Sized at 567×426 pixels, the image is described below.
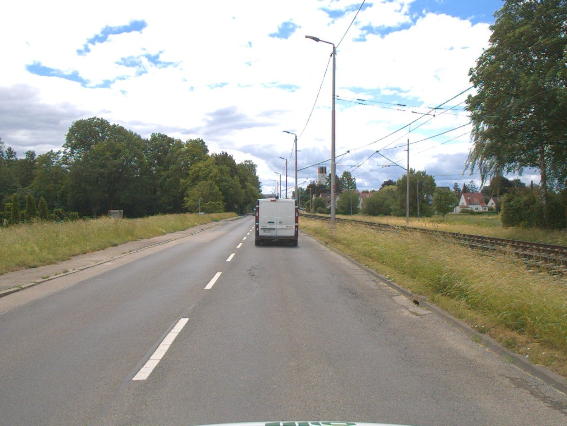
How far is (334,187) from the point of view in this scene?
2658 cm

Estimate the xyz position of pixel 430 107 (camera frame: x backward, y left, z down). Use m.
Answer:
(-26.80, -6.85, -4.69)

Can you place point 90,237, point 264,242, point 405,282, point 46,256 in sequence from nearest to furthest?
point 405,282, point 46,256, point 90,237, point 264,242

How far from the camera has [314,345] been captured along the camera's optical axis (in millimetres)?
6620

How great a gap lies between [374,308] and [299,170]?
4969cm

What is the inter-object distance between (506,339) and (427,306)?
281cm

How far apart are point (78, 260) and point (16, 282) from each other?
18.7 feet

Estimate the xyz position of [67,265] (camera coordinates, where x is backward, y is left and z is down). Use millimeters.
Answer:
(-16608, 6291, 1434)

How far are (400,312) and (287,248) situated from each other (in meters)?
14.4

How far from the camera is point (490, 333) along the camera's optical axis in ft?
23.2

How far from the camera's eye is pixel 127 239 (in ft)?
87.0

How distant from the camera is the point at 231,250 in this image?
2174 cm

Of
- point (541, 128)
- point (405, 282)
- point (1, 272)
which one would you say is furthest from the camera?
point (541, 128)

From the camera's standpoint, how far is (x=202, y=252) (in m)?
21.1

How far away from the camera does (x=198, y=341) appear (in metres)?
6.70

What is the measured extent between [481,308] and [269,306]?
327cm

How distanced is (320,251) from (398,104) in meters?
9.04

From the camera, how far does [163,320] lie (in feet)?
26.4

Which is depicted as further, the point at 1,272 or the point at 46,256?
the point at 46,256

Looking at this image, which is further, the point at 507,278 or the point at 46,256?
the point at 46,256

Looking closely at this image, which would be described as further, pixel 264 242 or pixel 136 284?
pixel 264 242

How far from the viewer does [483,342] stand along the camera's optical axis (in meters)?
6.90

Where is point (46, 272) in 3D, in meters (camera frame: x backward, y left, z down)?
(-14.38, 5.98, 1.42)
